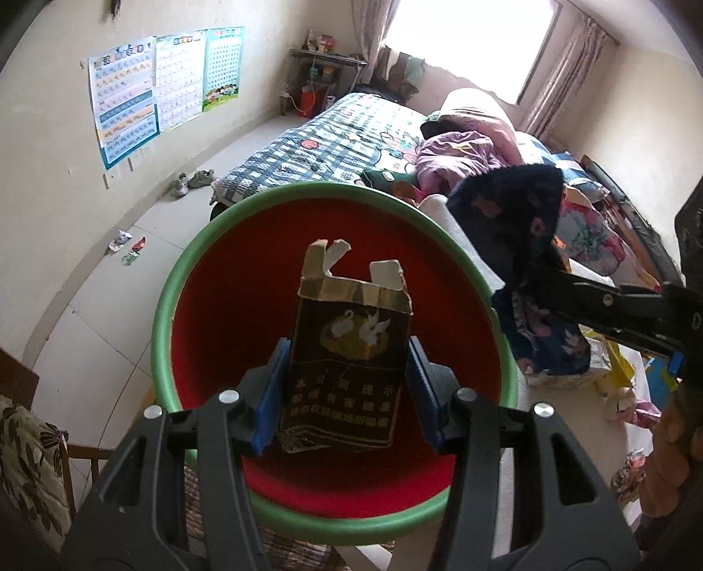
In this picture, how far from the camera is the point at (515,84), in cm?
177.4 cm
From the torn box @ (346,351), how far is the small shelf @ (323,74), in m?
2.838 m
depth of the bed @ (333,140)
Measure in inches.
43.0 in
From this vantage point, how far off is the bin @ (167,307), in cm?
12.2 cm
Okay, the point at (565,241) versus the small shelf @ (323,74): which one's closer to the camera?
The point at (565,241)
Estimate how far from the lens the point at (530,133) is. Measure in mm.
1960 mm
